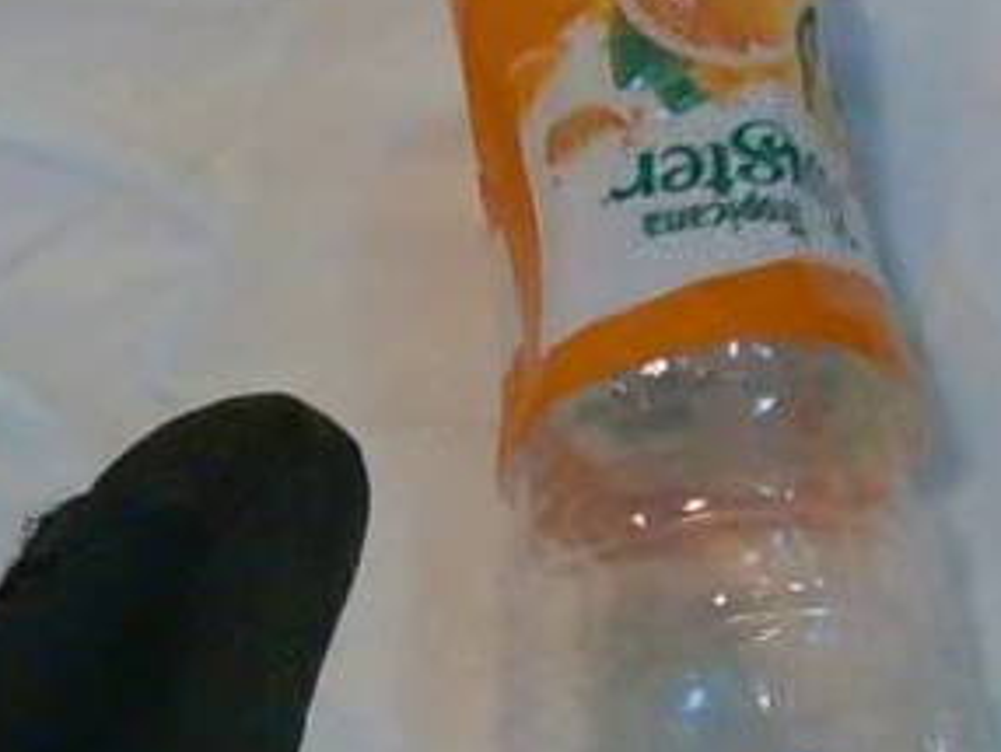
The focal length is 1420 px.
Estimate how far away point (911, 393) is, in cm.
17.7
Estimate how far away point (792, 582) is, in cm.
18.0
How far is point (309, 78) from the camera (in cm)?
25.2
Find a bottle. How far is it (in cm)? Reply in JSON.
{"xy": [740, 694], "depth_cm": 17.8}
